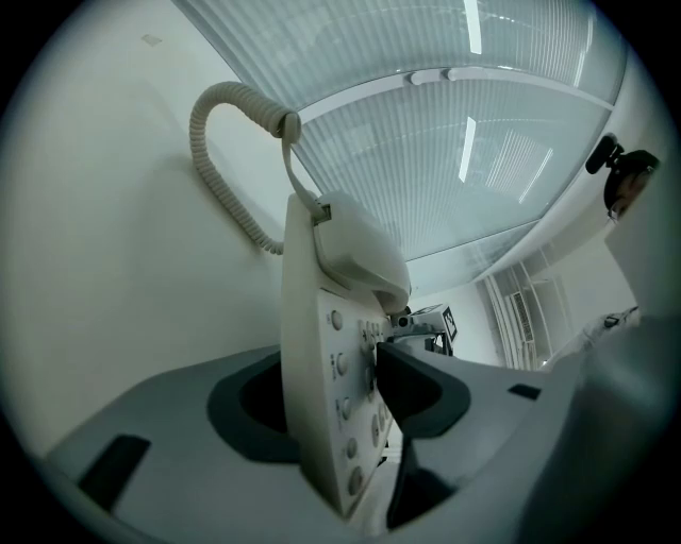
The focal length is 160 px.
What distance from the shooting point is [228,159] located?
0.140 metres

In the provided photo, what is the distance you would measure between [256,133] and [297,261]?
282 mm

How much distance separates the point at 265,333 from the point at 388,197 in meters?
0.610

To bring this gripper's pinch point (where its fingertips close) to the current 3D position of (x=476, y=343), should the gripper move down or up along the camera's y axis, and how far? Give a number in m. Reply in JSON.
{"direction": "down", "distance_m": 1.433}

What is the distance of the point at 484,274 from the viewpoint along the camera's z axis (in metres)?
2.212

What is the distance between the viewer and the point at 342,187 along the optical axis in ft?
1.675

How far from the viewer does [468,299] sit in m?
2.708

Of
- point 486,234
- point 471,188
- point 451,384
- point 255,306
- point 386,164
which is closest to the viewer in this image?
point 451,384

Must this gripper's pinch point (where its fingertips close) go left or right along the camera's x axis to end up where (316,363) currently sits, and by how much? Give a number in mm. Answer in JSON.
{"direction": "left", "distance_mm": 17}

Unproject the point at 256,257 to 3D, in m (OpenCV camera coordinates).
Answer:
(-0.092, -0.014, 0.163)

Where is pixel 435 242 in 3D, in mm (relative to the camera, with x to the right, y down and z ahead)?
(618, -182, 959)

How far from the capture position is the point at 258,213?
17.9 cm

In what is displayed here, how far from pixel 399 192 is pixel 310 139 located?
0.376m

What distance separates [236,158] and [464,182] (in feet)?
2.511

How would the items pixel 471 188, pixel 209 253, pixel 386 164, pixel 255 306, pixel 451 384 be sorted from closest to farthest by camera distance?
pixel 451 384 → pixel 209 253 → pixel 255 306 → pixel 386 164 → pixel 471 188

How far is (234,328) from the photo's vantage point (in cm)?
11.5

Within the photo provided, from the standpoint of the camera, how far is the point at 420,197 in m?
0.589

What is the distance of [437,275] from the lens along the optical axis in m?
1.653

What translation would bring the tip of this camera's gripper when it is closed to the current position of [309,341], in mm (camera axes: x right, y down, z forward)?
(-20, -27, -55)

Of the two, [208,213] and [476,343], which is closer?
[208,213]

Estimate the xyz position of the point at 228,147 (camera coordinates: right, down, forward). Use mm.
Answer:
(-136, -149, 140)

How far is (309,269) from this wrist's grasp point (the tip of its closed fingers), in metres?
0.074

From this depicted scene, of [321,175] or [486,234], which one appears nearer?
[321,175]

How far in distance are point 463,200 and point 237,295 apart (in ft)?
2.940

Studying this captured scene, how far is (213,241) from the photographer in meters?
0.116

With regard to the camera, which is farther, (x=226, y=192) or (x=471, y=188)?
(x=471, y=188)

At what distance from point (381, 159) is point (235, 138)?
41.5 cm
